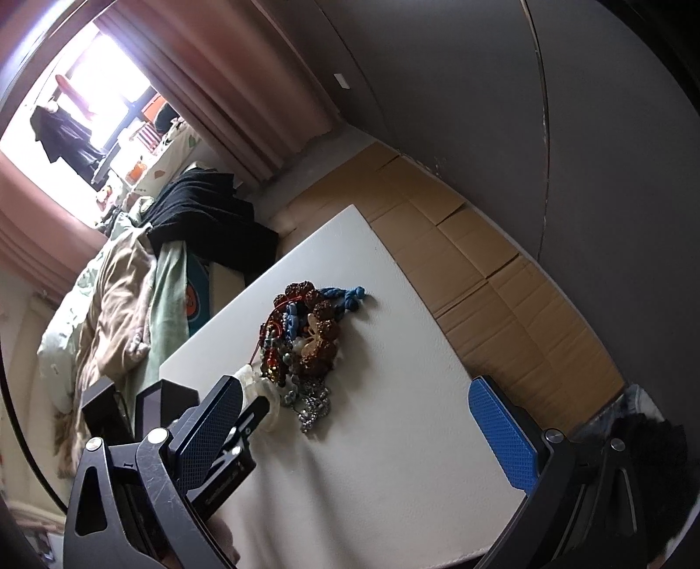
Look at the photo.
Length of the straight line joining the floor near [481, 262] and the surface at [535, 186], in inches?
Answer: 11.2 in or so.
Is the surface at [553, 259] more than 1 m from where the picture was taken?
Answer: no
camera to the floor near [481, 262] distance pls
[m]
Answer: About 0.669 m.
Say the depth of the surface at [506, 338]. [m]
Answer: Roughly 0.556 m from the viewpoint.
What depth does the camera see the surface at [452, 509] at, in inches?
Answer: Around 5.3 in.
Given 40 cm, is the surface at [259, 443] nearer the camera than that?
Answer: yes
